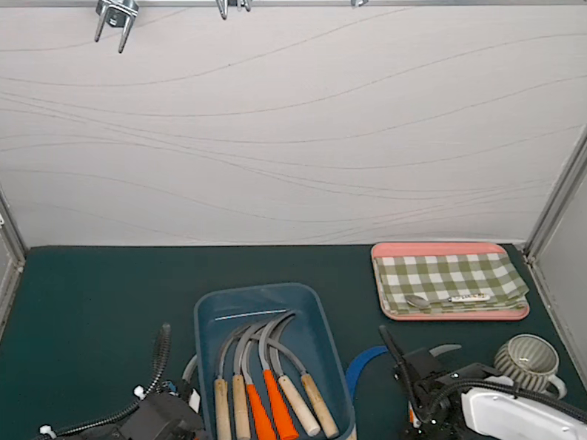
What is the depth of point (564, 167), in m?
1.11
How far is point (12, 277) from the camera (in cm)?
124.0
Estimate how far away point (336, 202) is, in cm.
117.4
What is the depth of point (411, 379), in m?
0.75
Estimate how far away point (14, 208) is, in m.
1.17
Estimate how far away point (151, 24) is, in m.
0.88
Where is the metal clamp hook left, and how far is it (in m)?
(115, 6), 0.812 m
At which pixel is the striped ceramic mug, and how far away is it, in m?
(536, 357), 1.025 m
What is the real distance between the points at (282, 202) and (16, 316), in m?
0.61
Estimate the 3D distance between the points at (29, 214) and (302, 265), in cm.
60.5
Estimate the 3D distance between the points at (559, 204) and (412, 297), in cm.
37.2
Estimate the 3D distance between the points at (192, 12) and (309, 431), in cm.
71.0
